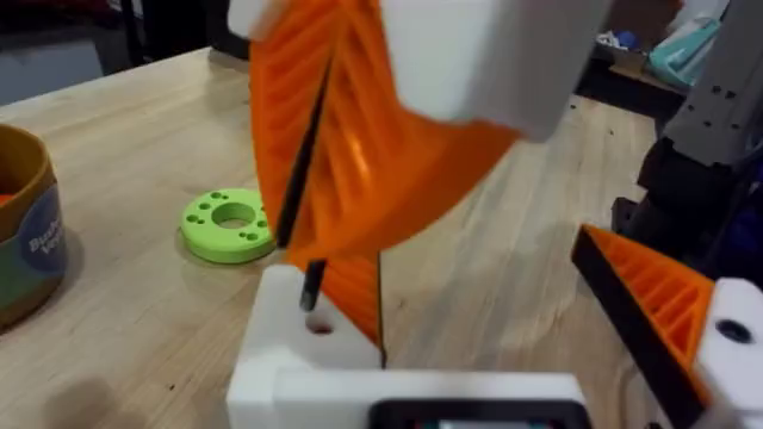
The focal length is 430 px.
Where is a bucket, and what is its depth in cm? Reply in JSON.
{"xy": [22, 238], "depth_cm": 26.9}
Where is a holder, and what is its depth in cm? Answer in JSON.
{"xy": [298, 365], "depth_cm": 9.4}
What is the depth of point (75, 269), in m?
0.34
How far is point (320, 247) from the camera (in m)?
0.12
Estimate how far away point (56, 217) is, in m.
0.30
